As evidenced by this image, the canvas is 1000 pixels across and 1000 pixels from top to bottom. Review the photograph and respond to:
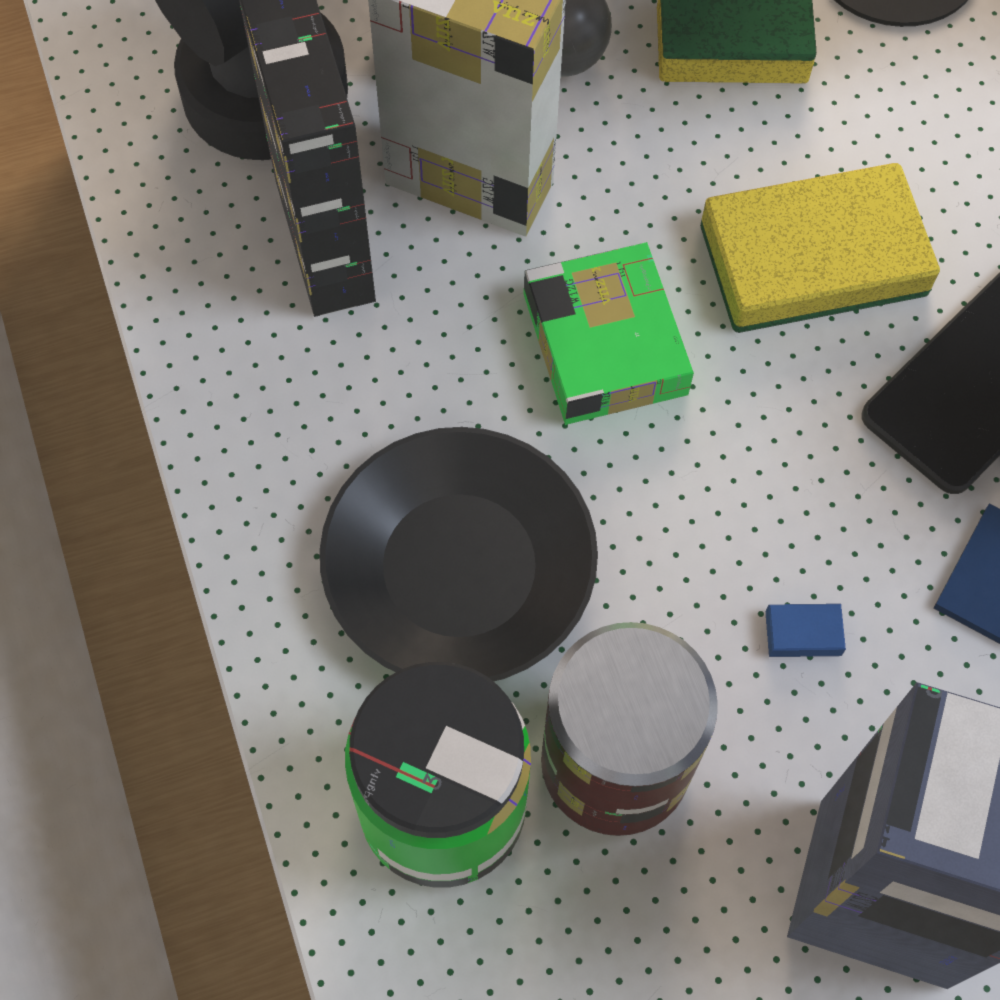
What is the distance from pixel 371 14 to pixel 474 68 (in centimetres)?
5.7

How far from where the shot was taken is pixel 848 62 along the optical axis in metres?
1.00

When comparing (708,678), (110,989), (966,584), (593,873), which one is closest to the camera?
(708,678)

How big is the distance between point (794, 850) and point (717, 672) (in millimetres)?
96

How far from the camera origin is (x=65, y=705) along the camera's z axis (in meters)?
1.26

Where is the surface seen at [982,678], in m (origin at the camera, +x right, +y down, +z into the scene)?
(0.244, 0.090, 0.850)

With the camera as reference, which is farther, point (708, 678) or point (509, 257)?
point (509, 257)

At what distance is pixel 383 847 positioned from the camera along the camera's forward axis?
2.483 feet

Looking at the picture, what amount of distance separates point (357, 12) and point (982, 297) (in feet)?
1.33

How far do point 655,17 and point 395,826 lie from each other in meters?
0.54

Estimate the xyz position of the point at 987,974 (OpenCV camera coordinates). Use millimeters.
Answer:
(230, 224, 793)

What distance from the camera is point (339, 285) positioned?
906mm

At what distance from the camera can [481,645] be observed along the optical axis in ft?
2.78

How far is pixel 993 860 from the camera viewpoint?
61.4 cm

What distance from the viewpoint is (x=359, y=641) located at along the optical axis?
0.83m

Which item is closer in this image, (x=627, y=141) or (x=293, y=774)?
(x=293, y=774)

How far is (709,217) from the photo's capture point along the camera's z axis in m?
0.93
